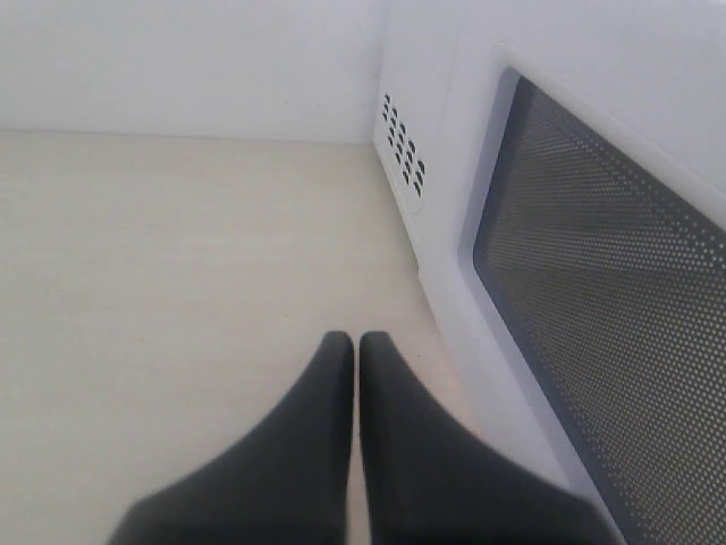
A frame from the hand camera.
what is distance between the white wall located at x=194, y=58 and pixel x=216, y=108
Use inches. A rough figure will do. Answer: 2
In this picture, how far from the camera is the white wall located at x=194, y=58, in inches? A rough figure will do. Answer: 22
How far from the camera would you say pixel x=498, y=115 is, in inches? A rough figure will do. Answer: 13
